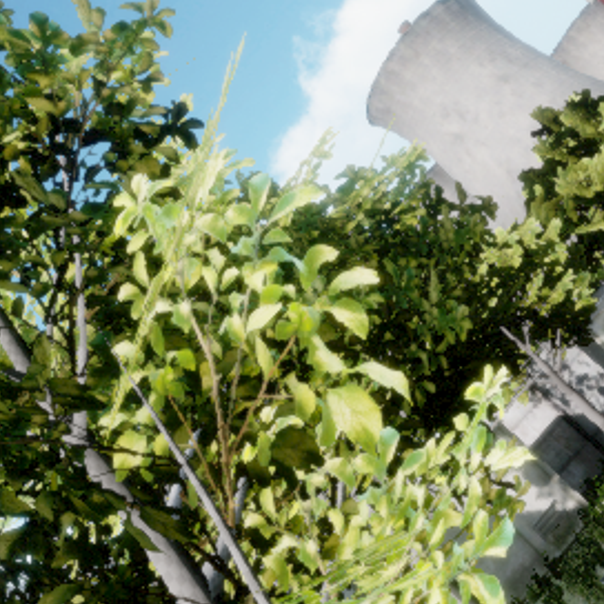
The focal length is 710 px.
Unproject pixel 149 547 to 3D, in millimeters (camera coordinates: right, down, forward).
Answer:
(-354, 542, 1761)

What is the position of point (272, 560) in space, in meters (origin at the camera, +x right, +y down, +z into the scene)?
(-0.14, 1.13, 3.50)

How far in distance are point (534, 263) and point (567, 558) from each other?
725cm

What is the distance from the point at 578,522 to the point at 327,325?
1809 centimetres

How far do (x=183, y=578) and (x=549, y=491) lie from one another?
1883 centimetres

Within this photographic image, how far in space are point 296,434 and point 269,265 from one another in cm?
99

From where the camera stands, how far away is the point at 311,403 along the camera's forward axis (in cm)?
230

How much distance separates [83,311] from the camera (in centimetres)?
401

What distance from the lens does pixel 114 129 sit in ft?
12.2

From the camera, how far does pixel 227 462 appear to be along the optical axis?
2.46 m

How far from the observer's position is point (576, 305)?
823 inches

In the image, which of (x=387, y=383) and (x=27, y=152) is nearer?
(x=387, y=383)

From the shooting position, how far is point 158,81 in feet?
11.9

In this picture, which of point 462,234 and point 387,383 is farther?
point 462,234

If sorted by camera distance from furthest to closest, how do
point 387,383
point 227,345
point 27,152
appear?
point 227,345 → point 27,152 → point 387,383

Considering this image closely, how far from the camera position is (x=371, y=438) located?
2.20 meters

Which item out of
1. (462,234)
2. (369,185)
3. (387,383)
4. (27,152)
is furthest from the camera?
(462,234)

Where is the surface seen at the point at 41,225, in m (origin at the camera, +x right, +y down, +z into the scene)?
(-1.17, -0.37, 3.15)

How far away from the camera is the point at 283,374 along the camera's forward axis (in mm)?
4514

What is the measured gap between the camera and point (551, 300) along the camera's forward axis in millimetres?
19845

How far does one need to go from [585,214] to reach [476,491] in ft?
91.1

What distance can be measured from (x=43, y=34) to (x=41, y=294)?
1257 mm

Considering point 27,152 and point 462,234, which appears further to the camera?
point 462,234
